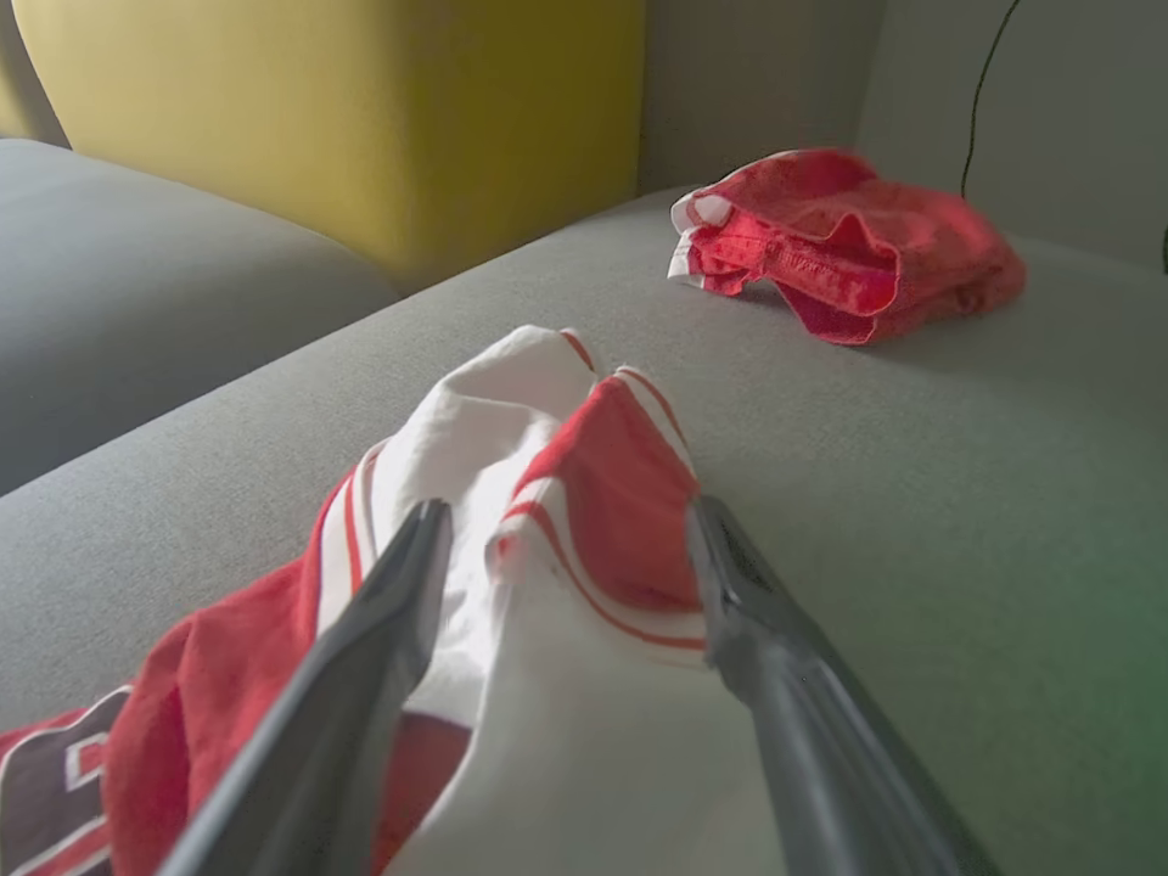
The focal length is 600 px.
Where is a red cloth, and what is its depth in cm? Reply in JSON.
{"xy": [886, 259], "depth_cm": 27.8}
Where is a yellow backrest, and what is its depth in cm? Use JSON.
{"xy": [415, 123], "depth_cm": 50.5}
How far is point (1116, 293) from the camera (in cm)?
35.3
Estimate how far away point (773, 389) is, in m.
0.270
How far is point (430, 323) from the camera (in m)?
0.345
